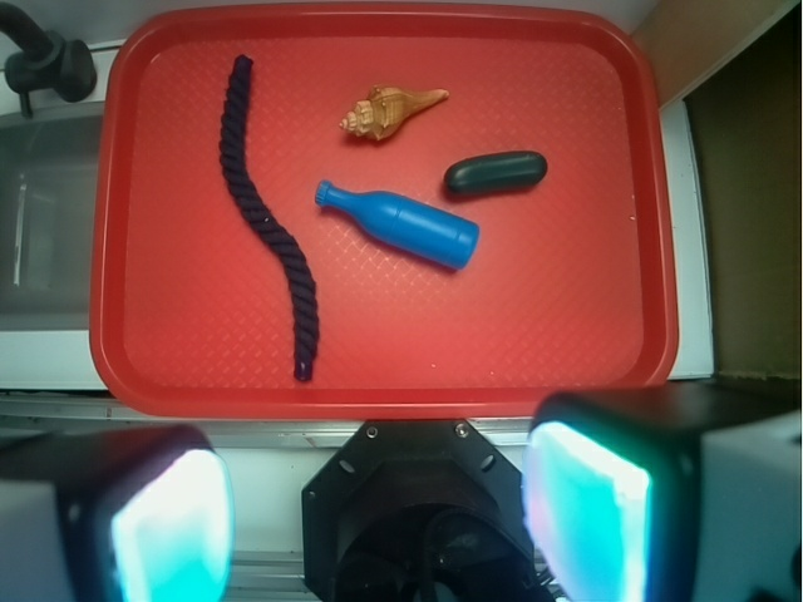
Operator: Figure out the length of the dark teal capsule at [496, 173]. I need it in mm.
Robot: 72 mm
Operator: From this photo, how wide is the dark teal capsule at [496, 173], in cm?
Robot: 2.5 cm
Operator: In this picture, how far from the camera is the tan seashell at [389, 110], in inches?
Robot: 10.7 in
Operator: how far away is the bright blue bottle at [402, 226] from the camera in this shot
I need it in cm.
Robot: 27.0 cm
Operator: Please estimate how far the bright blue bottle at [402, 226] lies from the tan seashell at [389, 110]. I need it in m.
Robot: 0.078 m
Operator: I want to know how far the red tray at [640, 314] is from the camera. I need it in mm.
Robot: 295 mm
